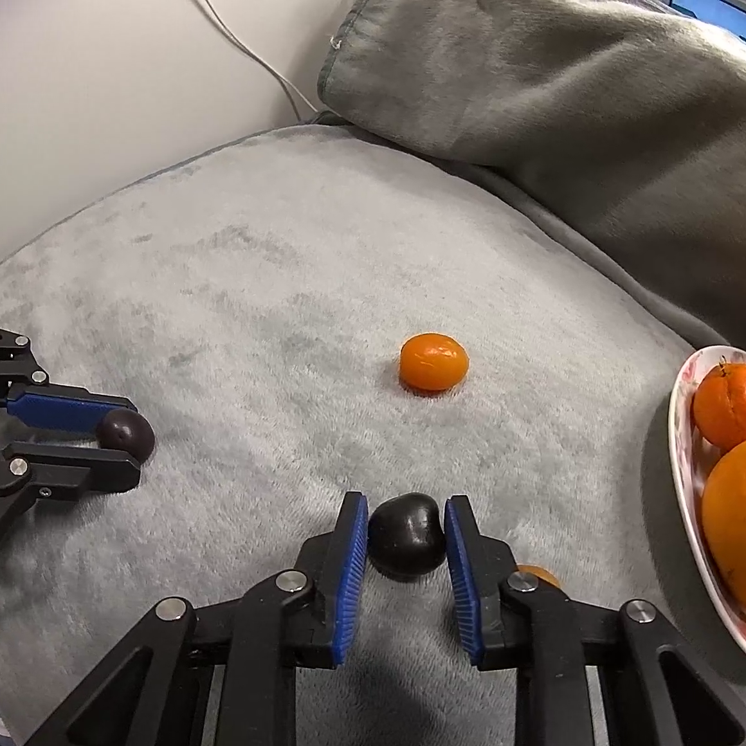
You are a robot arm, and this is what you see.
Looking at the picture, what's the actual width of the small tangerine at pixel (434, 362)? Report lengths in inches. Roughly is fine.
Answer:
1 inch
